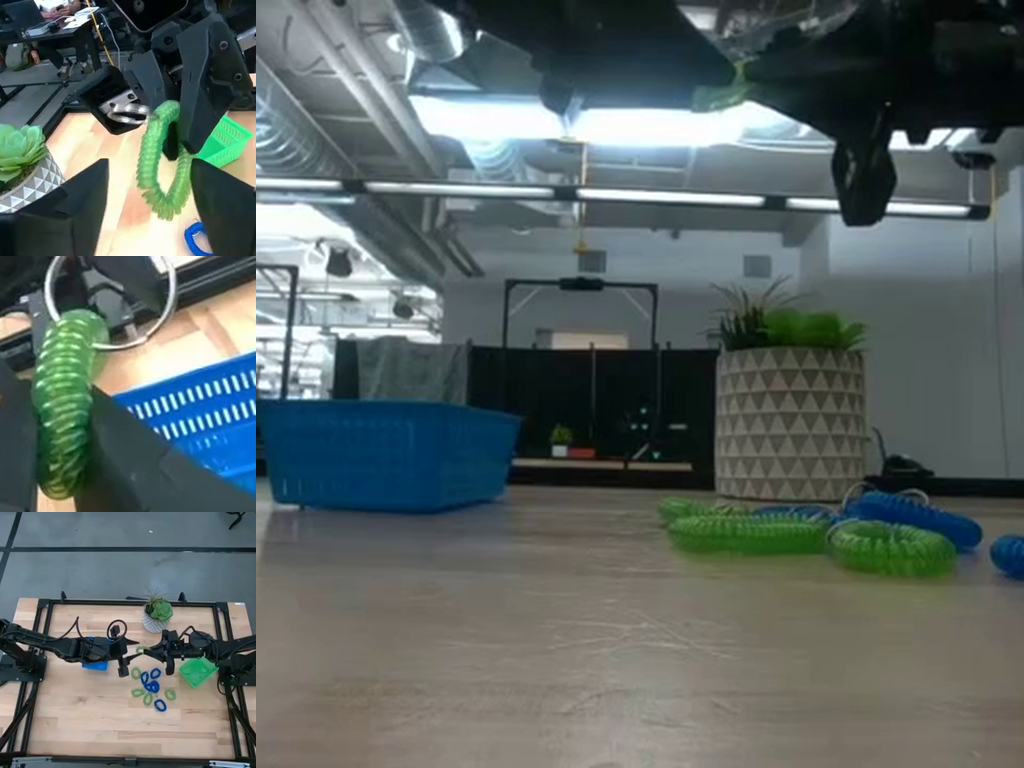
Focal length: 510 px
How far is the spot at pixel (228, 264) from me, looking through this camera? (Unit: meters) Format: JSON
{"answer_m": 0.702}
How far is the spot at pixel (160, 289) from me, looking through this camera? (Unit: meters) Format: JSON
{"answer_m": 0.143}
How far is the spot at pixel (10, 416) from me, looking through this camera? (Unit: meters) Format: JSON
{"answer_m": 0.084}
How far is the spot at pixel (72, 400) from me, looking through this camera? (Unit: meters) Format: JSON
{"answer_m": 0.093}
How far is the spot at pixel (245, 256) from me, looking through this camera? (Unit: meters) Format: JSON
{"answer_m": 0.708}
